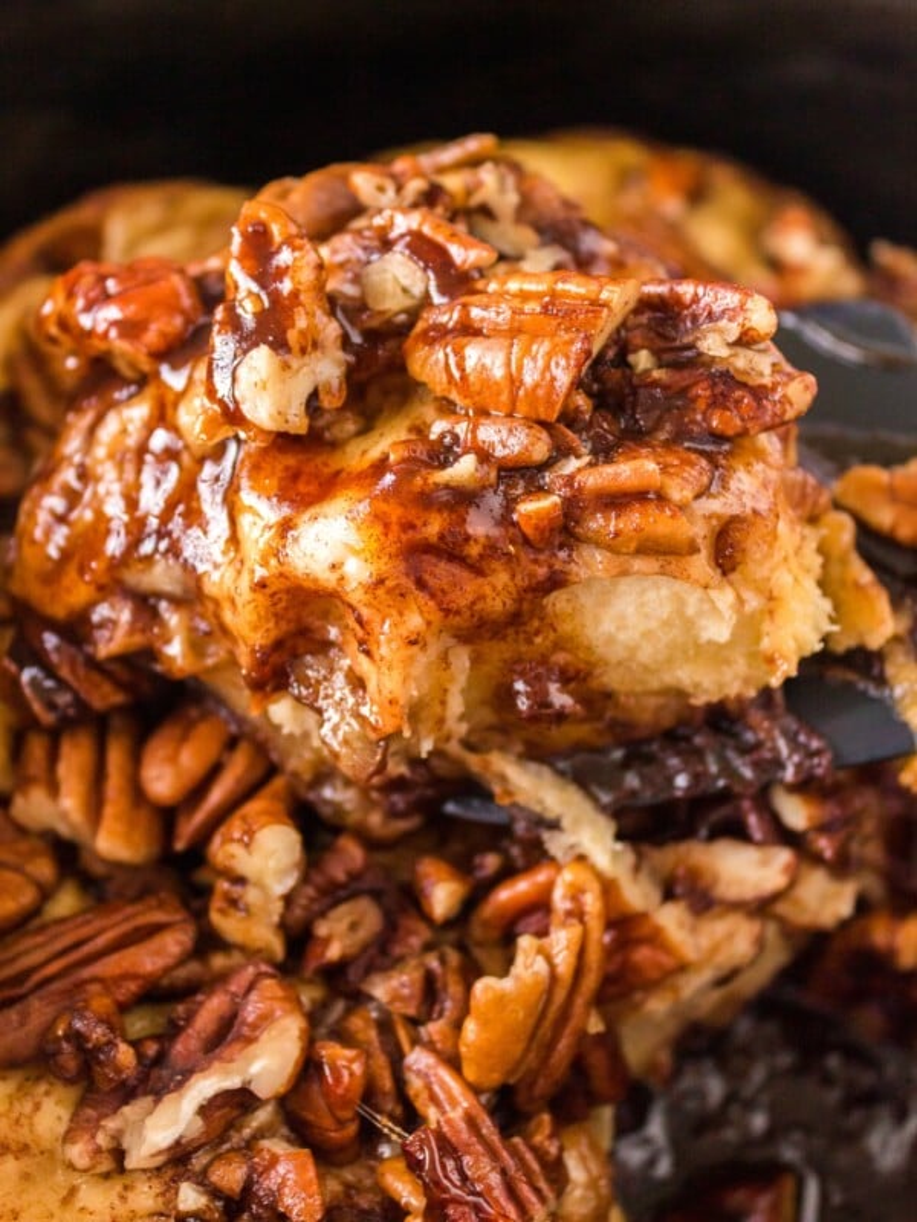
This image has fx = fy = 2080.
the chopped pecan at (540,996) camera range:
0.217 m
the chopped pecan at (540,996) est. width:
0.012 m
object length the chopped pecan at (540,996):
0.025 m
